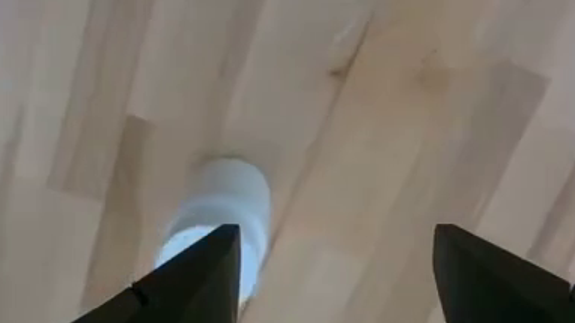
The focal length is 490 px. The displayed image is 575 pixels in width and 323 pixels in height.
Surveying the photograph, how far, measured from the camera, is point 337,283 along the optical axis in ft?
0.831

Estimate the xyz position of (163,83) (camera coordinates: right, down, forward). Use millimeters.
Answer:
(-56, -35, 222)

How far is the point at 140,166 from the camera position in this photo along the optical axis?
0.767 feet

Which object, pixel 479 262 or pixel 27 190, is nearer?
pixel 479 262

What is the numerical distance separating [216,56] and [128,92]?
0.142ft

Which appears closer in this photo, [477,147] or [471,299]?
[471,299]

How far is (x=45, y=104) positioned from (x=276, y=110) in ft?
0.344

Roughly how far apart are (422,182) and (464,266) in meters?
0.153

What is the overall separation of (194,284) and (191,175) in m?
0.163

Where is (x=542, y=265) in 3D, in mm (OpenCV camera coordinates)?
(133, 54, 249)

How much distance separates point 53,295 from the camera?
0.256 metres

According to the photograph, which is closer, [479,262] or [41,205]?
[479,262]

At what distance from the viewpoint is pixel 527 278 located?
0.075m

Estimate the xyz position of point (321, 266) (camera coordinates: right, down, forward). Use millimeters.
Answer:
(18, 54, 250)

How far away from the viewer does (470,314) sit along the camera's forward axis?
8.5cm

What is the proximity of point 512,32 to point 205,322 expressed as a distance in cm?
19.5

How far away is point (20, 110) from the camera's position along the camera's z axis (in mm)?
226

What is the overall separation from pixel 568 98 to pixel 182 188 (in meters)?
0.186

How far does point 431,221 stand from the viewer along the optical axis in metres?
0.242

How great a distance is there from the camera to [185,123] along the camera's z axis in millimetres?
227

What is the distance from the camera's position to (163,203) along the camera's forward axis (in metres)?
0.240
